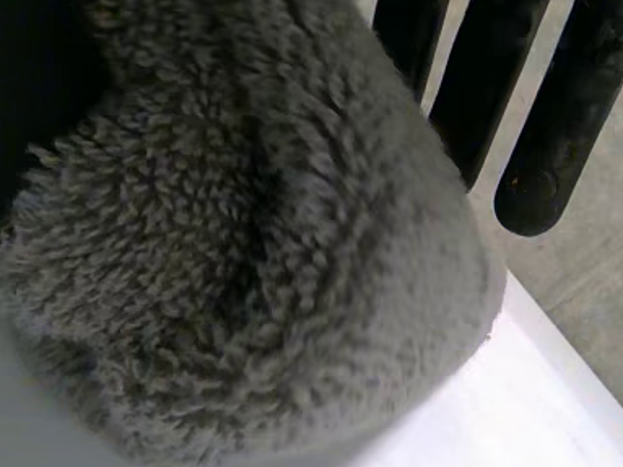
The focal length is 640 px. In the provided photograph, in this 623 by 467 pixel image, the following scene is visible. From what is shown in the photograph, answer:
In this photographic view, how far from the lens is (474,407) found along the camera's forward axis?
0.860 ft

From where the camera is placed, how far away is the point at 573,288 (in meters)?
0.600

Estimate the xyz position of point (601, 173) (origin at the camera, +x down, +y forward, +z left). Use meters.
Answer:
(-0.057, 0.604, -0.276)

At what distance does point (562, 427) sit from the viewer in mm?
342

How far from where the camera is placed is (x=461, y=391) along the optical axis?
0.265 m

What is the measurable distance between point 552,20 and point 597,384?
36.1 cm

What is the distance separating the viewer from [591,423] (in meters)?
0.399

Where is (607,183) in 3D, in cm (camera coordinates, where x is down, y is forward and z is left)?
(-4.8, 59.8, -28.0)

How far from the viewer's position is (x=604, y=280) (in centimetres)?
58.7

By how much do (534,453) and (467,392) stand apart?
1.69 inches

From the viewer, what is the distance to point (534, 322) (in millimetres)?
524

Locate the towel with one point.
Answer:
(249, 248)

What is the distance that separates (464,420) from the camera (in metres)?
0.245

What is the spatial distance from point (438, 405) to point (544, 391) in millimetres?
159

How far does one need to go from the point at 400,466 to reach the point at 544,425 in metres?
0.162
